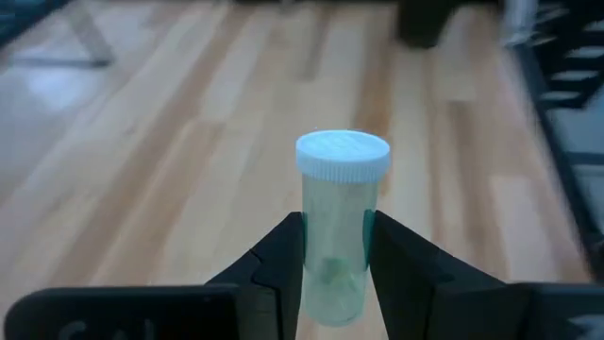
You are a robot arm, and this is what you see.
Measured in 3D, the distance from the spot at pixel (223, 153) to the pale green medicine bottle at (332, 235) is 23.4 centimeters.
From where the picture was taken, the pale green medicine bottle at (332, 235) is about 9.6 centimeters away.
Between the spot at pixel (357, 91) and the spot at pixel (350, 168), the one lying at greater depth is the spot at pixel (357, 91).
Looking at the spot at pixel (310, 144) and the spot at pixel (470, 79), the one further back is the spot at pixel (470, 79).
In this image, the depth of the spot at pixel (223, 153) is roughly 30.9 centimeters.
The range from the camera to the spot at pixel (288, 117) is 33.4 centimeters.
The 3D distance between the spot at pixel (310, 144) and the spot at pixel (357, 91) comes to 28.0 centimeters.
